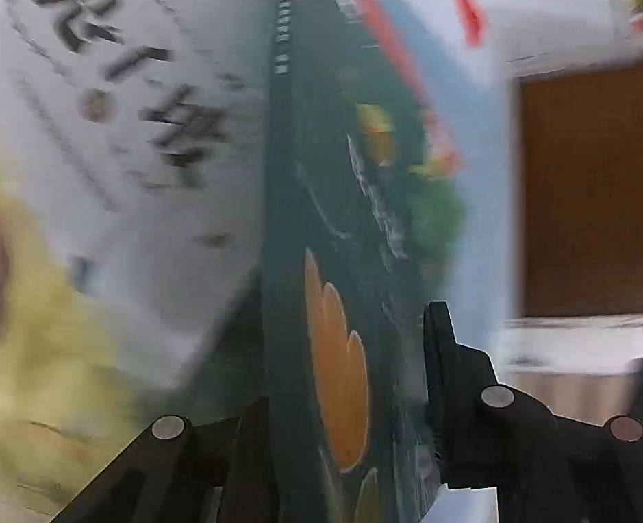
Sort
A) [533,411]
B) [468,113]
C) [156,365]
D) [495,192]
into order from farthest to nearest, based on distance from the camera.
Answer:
[495,192] > [468,113] > [156,365] > [533,411]

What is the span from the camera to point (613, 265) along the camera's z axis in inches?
16.81

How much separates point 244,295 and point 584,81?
590 millimetres

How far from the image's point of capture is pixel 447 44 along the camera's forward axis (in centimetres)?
33.2

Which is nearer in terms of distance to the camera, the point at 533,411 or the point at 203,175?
the point at 533,411

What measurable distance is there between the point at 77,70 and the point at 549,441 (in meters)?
0.150

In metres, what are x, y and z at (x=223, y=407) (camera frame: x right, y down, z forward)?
(-0.036, 0.052, 0.142)

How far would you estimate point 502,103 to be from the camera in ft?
1.486

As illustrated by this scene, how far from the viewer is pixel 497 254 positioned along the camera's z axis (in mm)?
395

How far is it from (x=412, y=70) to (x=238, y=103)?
16.7 cm

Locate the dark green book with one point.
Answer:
(333, 229)

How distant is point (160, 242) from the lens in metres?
0.125

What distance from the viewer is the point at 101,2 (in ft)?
0.346

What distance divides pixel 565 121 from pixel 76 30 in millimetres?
593

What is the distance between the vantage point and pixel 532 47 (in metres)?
0.483

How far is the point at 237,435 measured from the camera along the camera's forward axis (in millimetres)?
79

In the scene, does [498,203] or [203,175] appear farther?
[498,203]

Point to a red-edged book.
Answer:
[396,50]

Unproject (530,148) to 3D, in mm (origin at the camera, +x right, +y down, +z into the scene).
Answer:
(293, -157, 527)
